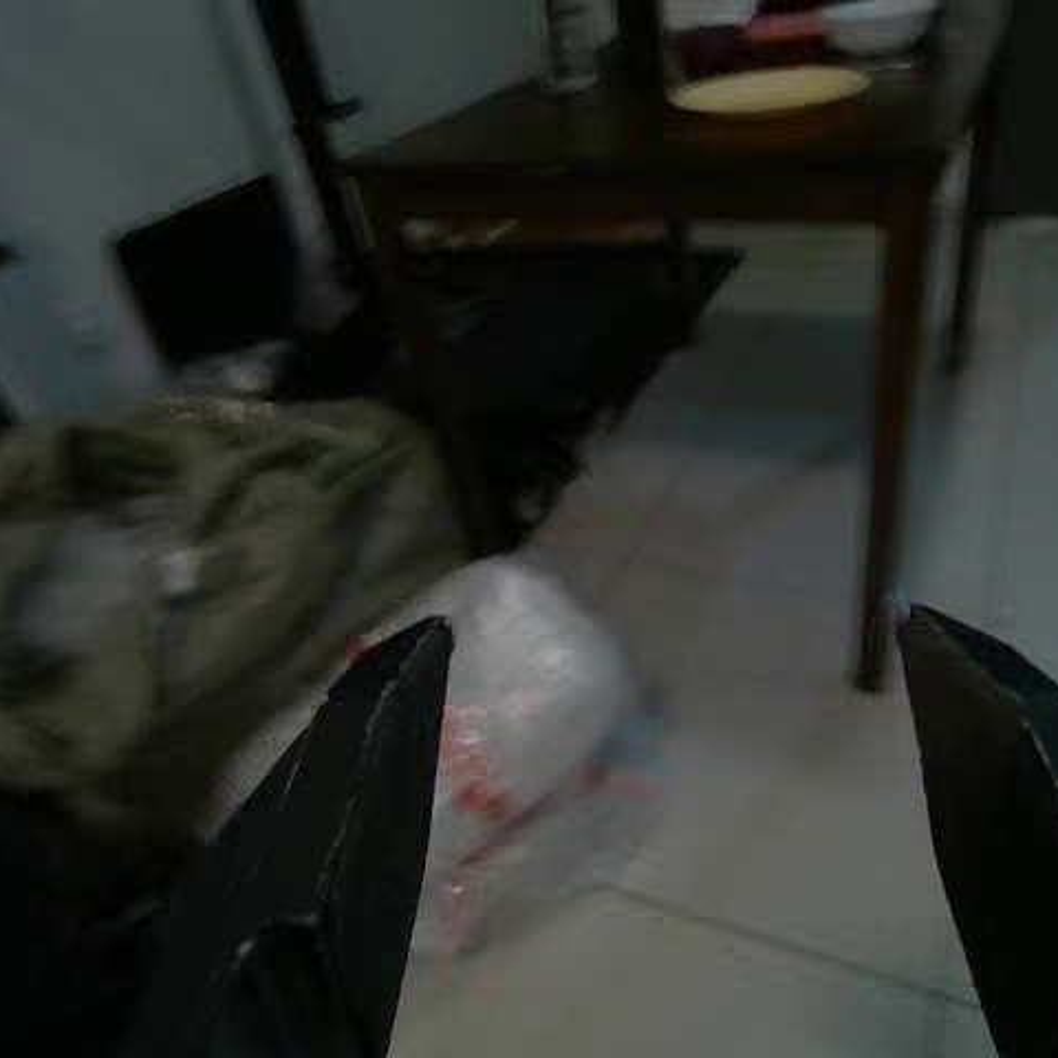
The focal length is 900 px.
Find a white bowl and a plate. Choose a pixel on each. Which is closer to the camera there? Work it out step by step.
White bowl: pixel (869, 34), depth ~ 109.3 cm
Plate: pixel (761, 93), depth ~ 95.2 cm
Depths: 95.2 < 109.3
Closer to the camera: plate
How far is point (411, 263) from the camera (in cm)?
106.1
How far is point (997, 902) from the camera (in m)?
0.084
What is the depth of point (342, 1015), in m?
0.069
